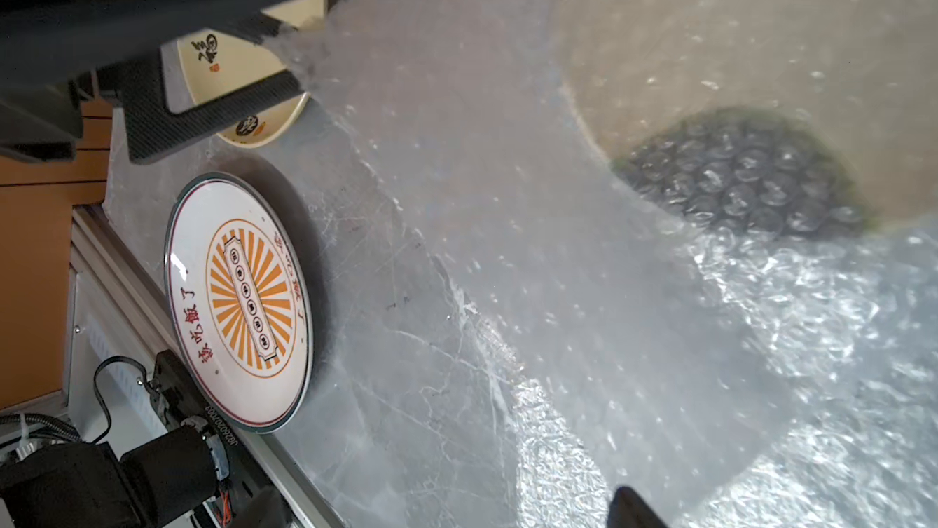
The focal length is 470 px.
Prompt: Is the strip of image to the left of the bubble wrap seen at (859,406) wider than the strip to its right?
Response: Yes.

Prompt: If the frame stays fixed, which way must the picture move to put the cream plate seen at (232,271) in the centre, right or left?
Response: Right.

